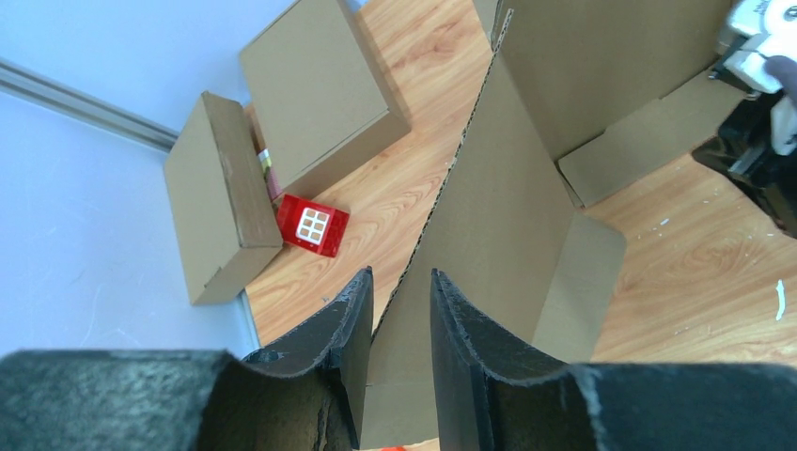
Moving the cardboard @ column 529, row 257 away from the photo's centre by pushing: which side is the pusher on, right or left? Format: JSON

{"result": "left"}

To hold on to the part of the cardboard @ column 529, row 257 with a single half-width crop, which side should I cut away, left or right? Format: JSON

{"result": "left"}

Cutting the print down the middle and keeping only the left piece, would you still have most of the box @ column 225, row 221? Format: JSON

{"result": "yes"}

